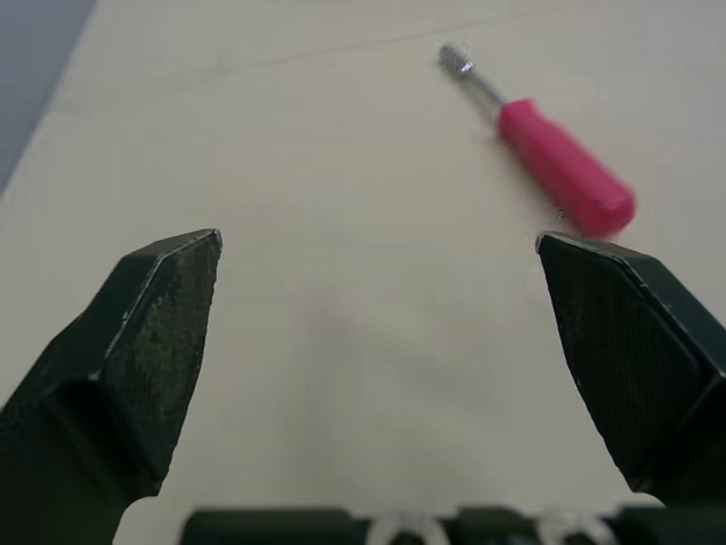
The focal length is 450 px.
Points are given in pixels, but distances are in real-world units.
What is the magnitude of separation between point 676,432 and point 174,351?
7.4cm

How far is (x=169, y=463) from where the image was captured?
0.228ft

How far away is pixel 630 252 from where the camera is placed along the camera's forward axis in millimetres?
73

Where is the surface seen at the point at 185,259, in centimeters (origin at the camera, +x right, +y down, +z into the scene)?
(-3.1, -0.2, 7.7)

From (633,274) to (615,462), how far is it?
31mm

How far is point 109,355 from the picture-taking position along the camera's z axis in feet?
0.180

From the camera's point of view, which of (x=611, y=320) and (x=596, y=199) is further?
(x=596, y=199)

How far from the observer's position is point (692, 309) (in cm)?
6.1

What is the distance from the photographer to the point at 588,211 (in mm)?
181

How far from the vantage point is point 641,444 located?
0.213 feet

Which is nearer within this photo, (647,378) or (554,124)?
(647,378)

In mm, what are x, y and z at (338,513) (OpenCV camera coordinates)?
(-3, 28, 50)

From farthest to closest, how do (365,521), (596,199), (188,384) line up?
1. (596,199)
2. (188,384)
3. (365,521)

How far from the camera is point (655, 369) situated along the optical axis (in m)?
0.062

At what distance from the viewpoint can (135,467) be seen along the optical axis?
6.2 cm

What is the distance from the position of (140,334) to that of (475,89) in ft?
0.895

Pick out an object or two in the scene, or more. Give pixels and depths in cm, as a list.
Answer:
- screwdriver (556, 170): 19.9 cm
